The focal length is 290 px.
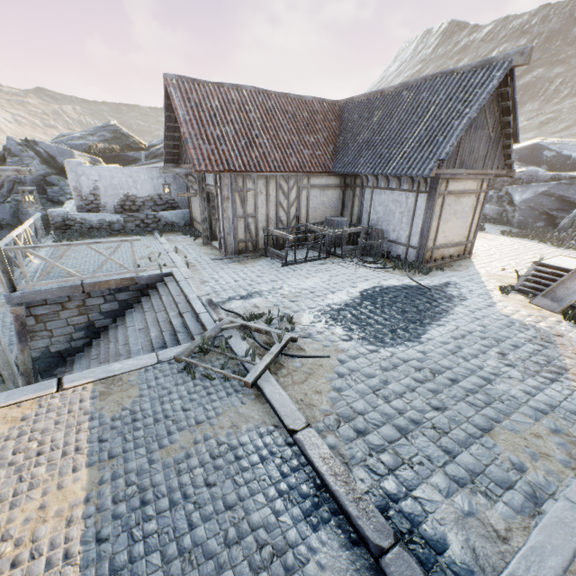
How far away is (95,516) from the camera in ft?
9.16

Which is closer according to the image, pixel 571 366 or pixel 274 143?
pixel 571 366

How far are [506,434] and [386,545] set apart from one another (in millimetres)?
2298

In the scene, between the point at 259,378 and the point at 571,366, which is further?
the point at 571,366

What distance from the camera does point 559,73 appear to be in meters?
66.1

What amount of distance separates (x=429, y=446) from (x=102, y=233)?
14477mm

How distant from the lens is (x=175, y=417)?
391 cm

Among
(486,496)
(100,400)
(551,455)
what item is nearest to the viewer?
(486,496)

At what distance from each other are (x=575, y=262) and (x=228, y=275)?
10.1 meters

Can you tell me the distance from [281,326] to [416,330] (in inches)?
112

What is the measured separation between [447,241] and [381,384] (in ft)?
25.0

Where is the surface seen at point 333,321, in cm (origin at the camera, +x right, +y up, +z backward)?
(100, -74, -634)

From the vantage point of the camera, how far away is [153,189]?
14.2 m

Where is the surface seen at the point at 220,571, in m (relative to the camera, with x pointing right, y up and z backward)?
(-0.56, -2.39, -2.43)

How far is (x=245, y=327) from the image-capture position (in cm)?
584

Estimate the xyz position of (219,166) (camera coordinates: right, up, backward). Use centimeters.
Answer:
(-221, 391, -924)

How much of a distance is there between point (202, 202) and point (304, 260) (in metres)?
4.93

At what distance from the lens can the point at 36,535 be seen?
2.64 meters

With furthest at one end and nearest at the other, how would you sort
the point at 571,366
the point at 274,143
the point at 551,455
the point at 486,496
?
the point at 274,143 > the point at 571,366 > the point at 551,455 > the point at 486,496

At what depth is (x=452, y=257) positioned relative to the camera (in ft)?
34.4

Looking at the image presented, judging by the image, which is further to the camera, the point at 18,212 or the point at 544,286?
the point at 18,212

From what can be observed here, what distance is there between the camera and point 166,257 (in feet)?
34.3

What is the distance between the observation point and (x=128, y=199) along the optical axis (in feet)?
45.8
